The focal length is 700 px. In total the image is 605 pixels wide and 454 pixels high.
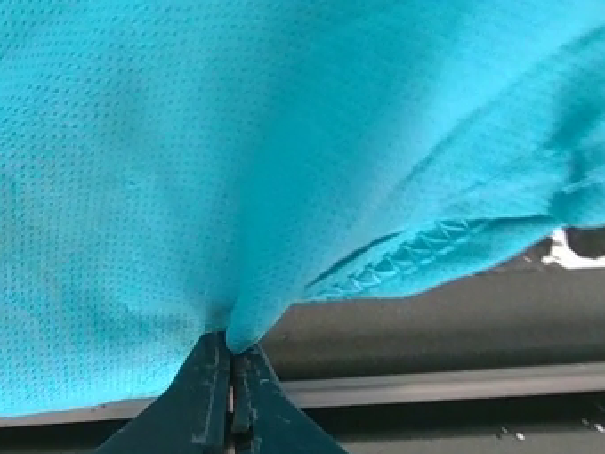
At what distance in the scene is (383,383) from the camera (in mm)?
160

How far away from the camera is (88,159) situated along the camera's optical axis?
11.6 centimetres

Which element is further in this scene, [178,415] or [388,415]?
[388,415]

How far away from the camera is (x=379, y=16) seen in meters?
0.11

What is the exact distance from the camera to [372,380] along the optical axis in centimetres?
16.0

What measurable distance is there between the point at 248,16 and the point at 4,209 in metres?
0.05

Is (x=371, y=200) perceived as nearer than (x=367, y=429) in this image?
Yes

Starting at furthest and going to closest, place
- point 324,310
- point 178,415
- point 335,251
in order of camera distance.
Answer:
1. point 324,310
2. point 335,251
3. point 178,415

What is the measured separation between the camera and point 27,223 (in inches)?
4.75

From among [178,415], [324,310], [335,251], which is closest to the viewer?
[178,415]

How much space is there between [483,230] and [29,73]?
0.08 metres

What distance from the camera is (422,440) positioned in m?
0.16

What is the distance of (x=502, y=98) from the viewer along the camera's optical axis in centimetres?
11.2

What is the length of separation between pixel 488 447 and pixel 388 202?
0.250ft

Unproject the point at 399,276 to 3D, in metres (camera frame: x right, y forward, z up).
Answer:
(0.018, 0.130, -0.009)

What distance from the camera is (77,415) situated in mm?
166

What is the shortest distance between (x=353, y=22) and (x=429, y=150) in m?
0.02

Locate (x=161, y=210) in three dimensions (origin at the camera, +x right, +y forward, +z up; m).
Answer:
(-0.025, 0.122, 0.003)

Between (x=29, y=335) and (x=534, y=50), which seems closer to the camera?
(x=534, y=50)

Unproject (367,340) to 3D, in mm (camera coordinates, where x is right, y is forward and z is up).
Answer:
(14, 152, -25)

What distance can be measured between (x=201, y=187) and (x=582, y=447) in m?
0.11

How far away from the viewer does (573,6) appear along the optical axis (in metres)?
0.10

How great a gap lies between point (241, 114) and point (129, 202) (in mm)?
26
